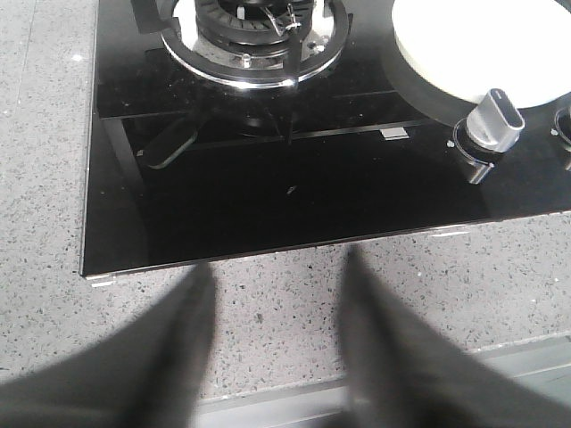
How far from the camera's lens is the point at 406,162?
1.132ft

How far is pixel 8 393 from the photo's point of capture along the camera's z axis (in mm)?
61

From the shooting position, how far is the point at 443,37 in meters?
0.421

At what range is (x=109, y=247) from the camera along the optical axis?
0.956 ft

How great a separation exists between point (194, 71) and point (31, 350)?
9.47 inches

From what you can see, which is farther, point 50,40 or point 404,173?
point 50,40

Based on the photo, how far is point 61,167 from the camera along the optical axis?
0.328 m

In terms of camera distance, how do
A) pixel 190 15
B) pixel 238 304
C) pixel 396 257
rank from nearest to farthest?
pixel 238 304 → pixel 396 257 → pixel 190 15

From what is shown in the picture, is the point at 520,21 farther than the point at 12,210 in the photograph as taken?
Yes

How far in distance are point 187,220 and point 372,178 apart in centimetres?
14.1

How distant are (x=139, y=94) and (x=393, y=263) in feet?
0.805

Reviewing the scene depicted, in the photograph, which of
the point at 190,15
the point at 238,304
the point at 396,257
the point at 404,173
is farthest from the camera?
the point at 190,15

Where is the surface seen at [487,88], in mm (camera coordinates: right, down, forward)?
(169, -89, 370)

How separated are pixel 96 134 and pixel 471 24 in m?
0.366

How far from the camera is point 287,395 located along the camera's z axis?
0.251 m

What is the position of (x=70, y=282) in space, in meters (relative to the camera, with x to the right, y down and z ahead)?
(-0.137, 0.056, 0.281)

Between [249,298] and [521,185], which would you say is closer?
[249,298]

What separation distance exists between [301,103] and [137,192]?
0.500 ft

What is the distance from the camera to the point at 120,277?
28.4 centimetres

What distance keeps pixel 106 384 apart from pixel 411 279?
258mm

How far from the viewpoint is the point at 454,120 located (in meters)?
0.372

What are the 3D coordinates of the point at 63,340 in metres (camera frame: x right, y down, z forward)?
(-0.132, 0.087, 0.262)

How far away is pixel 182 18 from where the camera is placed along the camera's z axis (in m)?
0.398
